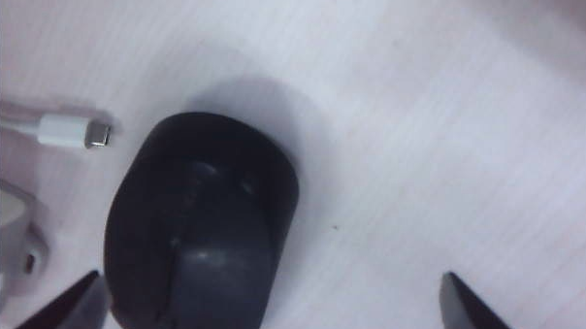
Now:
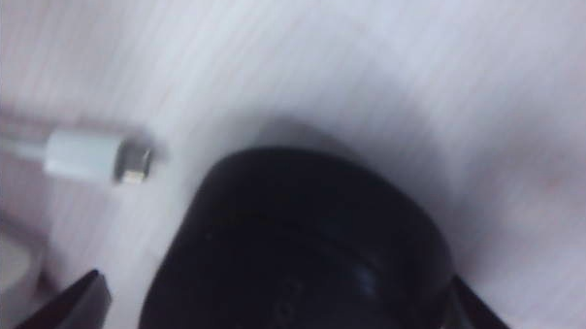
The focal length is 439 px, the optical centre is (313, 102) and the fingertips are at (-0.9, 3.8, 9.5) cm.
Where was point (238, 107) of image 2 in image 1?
[167, 94]
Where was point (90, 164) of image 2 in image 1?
[70, 135]
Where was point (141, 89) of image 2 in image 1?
[104, 86]
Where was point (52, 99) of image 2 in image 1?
[43, 94]
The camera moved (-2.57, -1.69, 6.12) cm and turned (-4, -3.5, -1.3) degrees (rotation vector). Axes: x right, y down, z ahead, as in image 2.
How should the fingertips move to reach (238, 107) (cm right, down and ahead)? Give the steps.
Match in image 1: (167, 94)
Lens distortion: small
Corrected for the turn = (167, 94) rotated by (4, 3.5, 1.3) degrees = (196, 61)
Parallax in y = 61 − 107 = -46 px
Pixels from centre = 61 − 102 = -41 px
Depth = (focal length × move down − pixels from centre × move ahead) / parallax = (439 × (-1.69) − (-41) × 6.12) / (-46) = (-741.91 − (-250.92)) / (-46) = -490.99 / (-46) = 10.7 cm
Right of the camera = (x − centre x) × depth / focal length = (238 − 313) × 10.7 / 439 = -1.8 cm
Down from the camera = (y − centre y) × depth / focal length = (107 − 102) × 10.7 / 439 = 0.1 cm
From the fingertips = (right, down, depth) − fingertips = (-1.8, 0.1, 10.7) − (-0.9, 3.8, 9.5) = (-0.9, -3.7, 1.2) cm
Would closing now pinch that exact spot? no
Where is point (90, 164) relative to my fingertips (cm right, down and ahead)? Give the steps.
Match in image 1: (70, 135)
Lens distortion: small
Corrected for the turn = (70, 135) rotated by (4, 3.5, 1.3) degrees = (104, 99)
Parallax in y = 99 − 164 = -65 px
Pixels from centre = 99 − 102 = -3 px
Depth = (focal length × move down − pixels from centre × move ahead) / parallax = (439 × (-1.69) − (-3) × 6.12) / (-65) = (-741.91 − (-18.36)) / (-65) = -723.55 / (-65) = 11.1 cm
Right of the camera = (x − centre x) × depth / focal length = (90 − 313) × 11.1 / 439 = -5.6 cm
Down from the camera = (y − centre y) × depth / focal length = (164 − 102) × 11.1 / 439 = 1.6 cm
From the fingertips = (right, down, depth) − fingertips = (-5.6, 1.6, 11.1) − (-0.9, 3.8, 9.5) = (-4.7, -2.2, 1.6) cm
Would closing now pinch that exact spot? no
